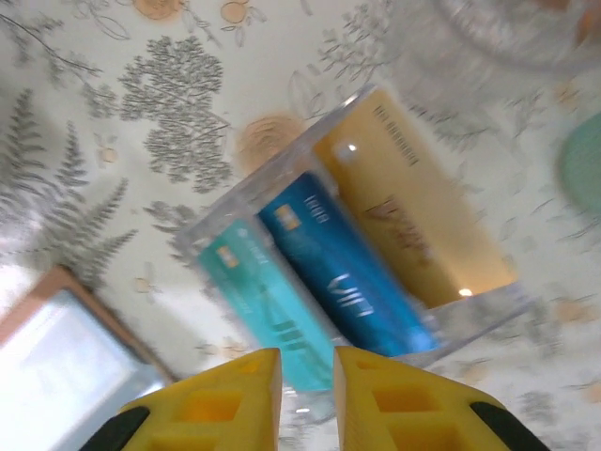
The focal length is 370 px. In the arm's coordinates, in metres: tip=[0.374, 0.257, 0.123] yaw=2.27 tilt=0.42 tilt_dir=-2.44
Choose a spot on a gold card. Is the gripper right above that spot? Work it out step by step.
Gold card: at (413, 216)
Spot straight below the gripper: (306, 307)
Gap right in the image ≈ 0.042 m
Gap up in the image ≈ 0.038 m
Image right, in the arm's axes = (cos(yaw), sin(yaw)) = (cos(2.27), sin(2.27)) = (-0.644, 0.765)
Image up, in the arm's axes = (-sin(yaw), cos(yaw)) = (-0.765, -0.644)
Move = gap right × image right + gap up × image up = 0.042 × (-0.644, 0.765) + 0.038 × (-0.765, -0.644) = (-0.056, 0.008) m
Target = tip + move = (0.374, 0.257) + (-0.056, 0.008) = (0.318, 0.265) m
Length of the move = √((-0.056)² + 0.008²) = 0.057 m
Lined up (within 0.02 m)? 0.057 ≥ 0.02, so no
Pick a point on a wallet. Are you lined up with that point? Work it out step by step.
Wallet: at (56, 349)
Spot straight below the gripper: (306, 307)
Gap right in the image ≈ -0.134 m
Gap up in the image ≈ -0.030 m
Image right, in the arm's axes = (cos(yaw), sin(yaw)) = (cos(2.27), sin(2.27)) = (-0.644, 0.765)
Image up, in the arm's axes = (-sin(yaw), cos(yaw)) = (-0.765, -0.644)
Move = gap right × image right + gap up × image up = -0.134 × (-0.644, 0.765) + (-0.030) × (-0.765, -0.644) = (0.109, -0.083) m
Target = tip + move = (0.374, 0.257) + (0.109, -0.083) = (0.483, 0.174) m
Length of the move = √(0.109² + (-0.083)²) = 0.137 m
Lined up (within 0.02 m)? 0.137 ≥ 0.02, so no
